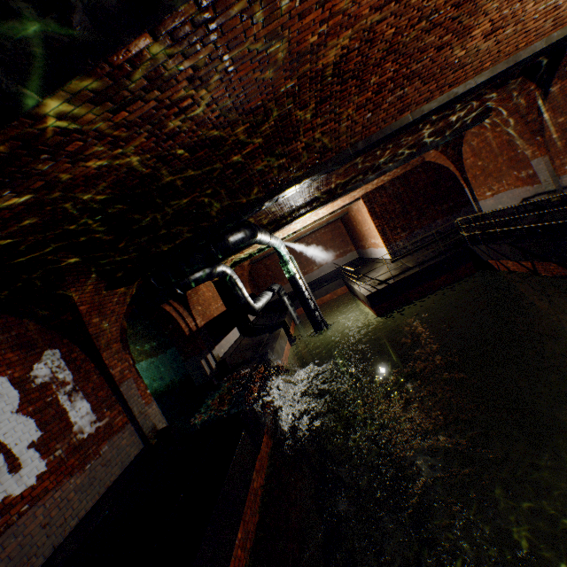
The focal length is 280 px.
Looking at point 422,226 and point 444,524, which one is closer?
point 444,524

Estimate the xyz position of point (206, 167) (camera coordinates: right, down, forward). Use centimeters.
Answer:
(-113, -170, 418)

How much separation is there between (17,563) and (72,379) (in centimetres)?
279

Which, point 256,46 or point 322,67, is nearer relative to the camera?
point 256,46

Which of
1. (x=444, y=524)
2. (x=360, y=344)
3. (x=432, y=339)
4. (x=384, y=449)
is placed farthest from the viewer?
(x=360, y=344)

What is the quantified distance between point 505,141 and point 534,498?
11.9 m

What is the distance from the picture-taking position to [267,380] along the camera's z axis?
9992 mm

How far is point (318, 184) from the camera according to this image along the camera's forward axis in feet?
29.3

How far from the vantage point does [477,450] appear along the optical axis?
30.7 ft

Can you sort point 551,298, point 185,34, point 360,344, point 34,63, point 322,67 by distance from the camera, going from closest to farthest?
point 34,63
point 185,34
point 322,67
point 551,298
point 360,344

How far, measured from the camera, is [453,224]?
14.8 m

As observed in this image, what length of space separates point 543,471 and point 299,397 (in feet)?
26.3

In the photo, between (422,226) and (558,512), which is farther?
(422,226)

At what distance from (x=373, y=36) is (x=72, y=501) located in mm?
8166

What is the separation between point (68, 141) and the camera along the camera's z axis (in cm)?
224

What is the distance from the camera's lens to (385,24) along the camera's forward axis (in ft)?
10.1

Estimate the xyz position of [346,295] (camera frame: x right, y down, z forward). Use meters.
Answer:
(5.23, 0.99, 23.39)

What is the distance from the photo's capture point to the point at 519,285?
35.3 feet

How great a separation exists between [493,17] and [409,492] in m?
11.5

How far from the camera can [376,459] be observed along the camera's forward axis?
10672 millimetres

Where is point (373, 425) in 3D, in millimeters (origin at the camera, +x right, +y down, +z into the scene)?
(3977, 6289, 12539)

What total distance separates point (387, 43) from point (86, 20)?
3543mm

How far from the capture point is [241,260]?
52.9ft
